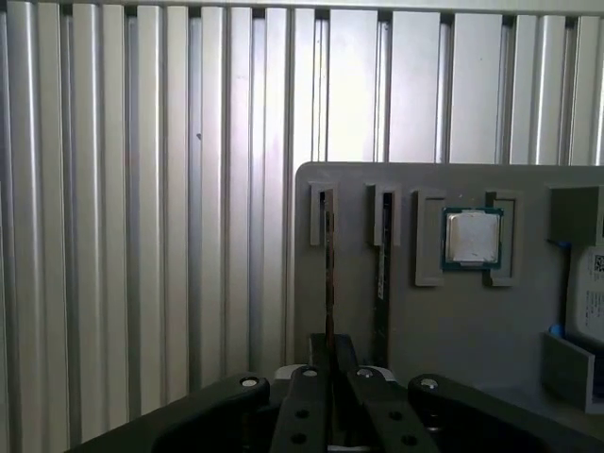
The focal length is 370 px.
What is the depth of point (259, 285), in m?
0.242
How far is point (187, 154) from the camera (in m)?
0.235
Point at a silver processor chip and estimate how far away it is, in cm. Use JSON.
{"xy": [473, 230], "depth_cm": 22.1}
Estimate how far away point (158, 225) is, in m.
0.238
